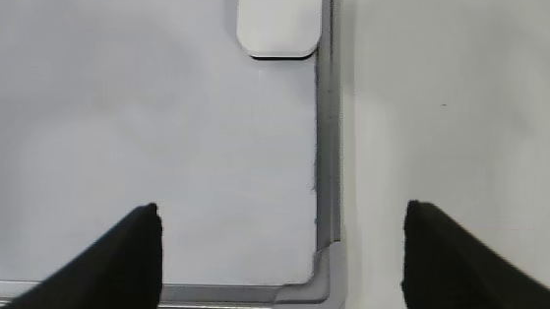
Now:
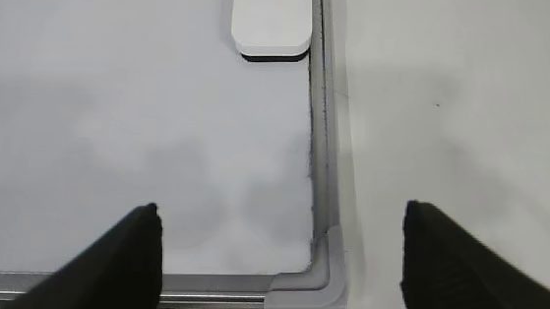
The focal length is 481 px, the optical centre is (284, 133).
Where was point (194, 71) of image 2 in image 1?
[200, 69]
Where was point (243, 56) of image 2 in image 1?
[249, 56]
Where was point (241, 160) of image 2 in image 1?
[249, 170]
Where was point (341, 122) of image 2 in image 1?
[346, 128]
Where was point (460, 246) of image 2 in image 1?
on the gripper
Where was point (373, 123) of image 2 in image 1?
[377, 129]
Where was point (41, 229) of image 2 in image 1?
[66, 237]
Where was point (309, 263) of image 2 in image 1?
[311, 274]
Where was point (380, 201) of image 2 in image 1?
[379, 212]
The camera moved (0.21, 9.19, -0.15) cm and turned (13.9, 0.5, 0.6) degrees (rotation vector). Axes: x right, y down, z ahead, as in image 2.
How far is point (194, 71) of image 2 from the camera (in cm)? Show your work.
Match in image 1: (200, 69)
Lens distortion: small
Corrected for the turn = (200, 69) rotated by (-13.9, -0.5, -0.6) degrees = (196, 187)
Shift in y = 187 - 71 = 116 px
Pixels from centre = 187 - 133 = 54 px
Depth = (focal length × move down - pixels from centre × move ahead) / shift = (481 × 9.19 - 54 × (-0.15)) / 116 = (4420.39 - (-8.1)) / 116 = 4428.49 / 116 = 38.2 cm
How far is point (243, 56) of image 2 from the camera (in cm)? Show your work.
Match in image 1: (249, 56)
Lens distortion: small
Corrected for the turn = (249, 56) rotated by (-13.9, -0.5, -0.6) degrees = (245, 174)
Shift in y = 174 - 56 = 118 px
Pixels from centre = 174 - 133 = 41 px
Depth = (focal length × move down - pixels from centre × move ahead) / shift = (481 × 9.19 - 41 × (-0.15)) / 118 = (4420.39 - (-6.15)) / 118 = 4426.54 / 118 = 37.5 cm
